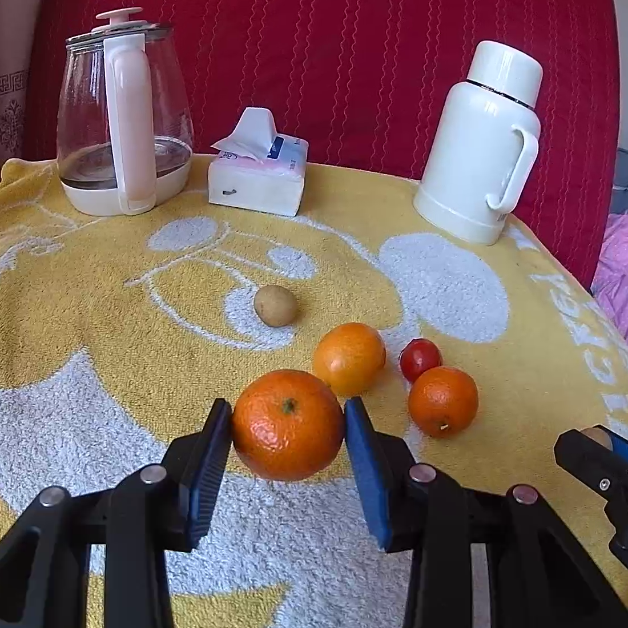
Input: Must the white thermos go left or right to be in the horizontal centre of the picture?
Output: Left.
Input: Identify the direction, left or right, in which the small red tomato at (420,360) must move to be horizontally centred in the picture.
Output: Left.
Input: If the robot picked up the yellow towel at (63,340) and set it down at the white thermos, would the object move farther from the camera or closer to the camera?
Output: Farther.
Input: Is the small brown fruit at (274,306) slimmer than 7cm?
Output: Yes.
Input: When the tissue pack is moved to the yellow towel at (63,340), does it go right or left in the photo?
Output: Left.
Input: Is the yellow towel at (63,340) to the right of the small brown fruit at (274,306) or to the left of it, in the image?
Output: Left.
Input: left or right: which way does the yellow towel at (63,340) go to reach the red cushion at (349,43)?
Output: Right.
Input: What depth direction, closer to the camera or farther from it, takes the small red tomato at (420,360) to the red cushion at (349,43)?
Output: Farther.
